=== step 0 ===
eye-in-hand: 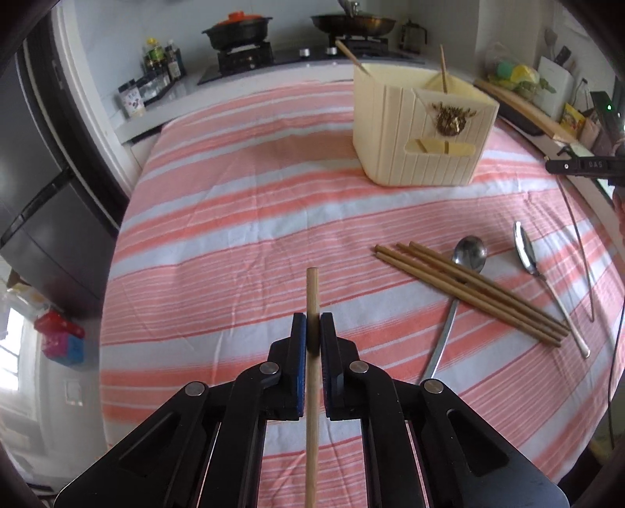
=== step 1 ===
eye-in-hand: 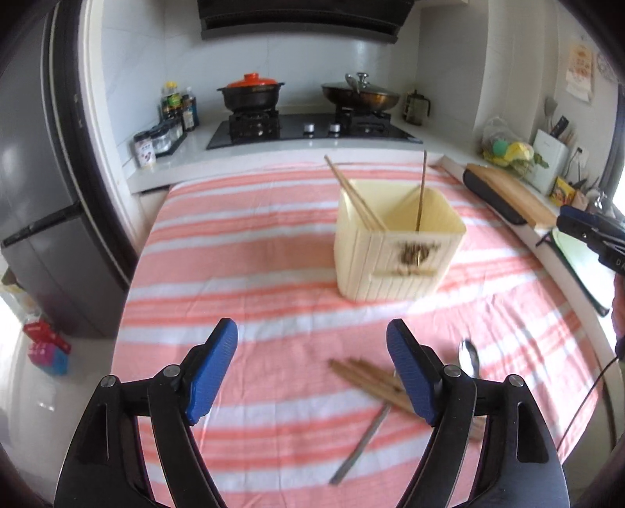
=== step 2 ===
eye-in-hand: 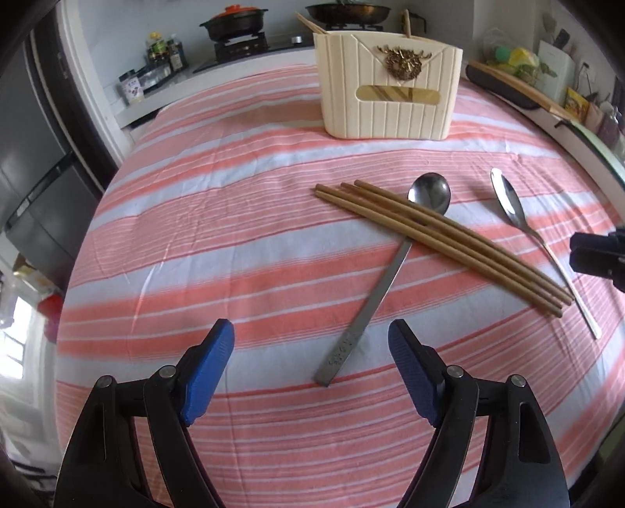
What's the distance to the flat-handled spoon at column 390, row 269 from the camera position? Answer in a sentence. The camera is 154 millimetres from the flat-handled spoon at column 390, row 269.
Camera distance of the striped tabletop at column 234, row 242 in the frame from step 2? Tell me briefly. Roughly 179 millimetres.
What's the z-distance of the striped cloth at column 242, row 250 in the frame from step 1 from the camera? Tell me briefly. 401 millimetres, roughly.
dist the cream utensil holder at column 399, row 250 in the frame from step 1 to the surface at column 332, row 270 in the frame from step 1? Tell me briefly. Estimated: 131 millimetres.
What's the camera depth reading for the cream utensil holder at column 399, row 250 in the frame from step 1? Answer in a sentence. I'd estimate 266 millimetres.
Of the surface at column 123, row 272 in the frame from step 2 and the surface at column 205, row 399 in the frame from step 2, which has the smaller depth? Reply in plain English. The surface at column 205, row 399 in the frame from step 2, by the look of it.
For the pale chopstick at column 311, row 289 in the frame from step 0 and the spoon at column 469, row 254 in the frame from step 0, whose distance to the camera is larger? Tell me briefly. Looks like the spoon.
